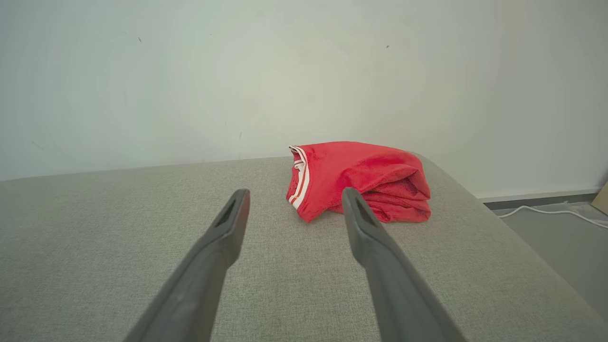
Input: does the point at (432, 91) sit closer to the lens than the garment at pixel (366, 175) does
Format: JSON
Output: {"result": false}
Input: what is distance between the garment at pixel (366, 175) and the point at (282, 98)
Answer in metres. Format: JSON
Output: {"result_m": 0.36}
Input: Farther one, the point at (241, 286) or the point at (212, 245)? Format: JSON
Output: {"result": "point at (241, 286)"}
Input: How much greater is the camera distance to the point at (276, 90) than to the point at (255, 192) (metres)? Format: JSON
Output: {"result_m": 0.20}
